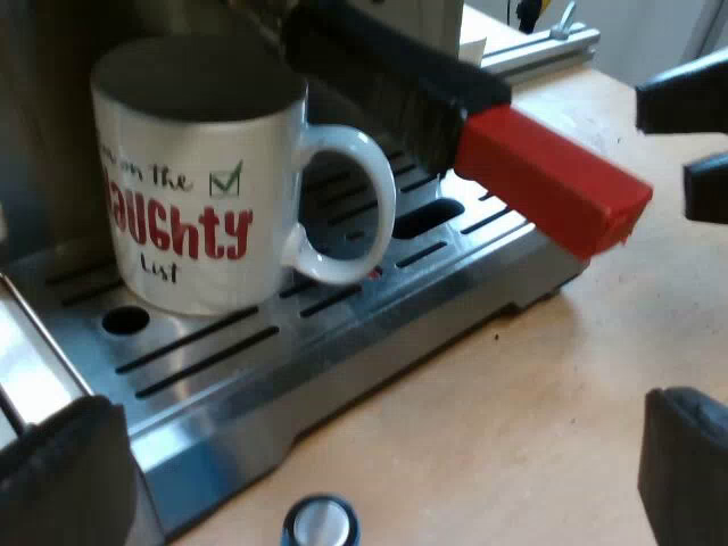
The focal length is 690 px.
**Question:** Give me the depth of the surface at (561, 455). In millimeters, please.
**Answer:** 338 millimeters from the camera.

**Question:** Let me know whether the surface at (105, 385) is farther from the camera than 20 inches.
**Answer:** no

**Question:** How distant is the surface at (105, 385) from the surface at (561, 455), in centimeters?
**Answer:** Close to 21.2 centimeters.

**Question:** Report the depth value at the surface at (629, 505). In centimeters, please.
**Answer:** That's 32.1 centimeters.

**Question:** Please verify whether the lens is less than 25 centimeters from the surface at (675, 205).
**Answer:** no

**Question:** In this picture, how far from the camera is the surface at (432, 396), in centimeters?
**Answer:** About 35.5 centimeters.

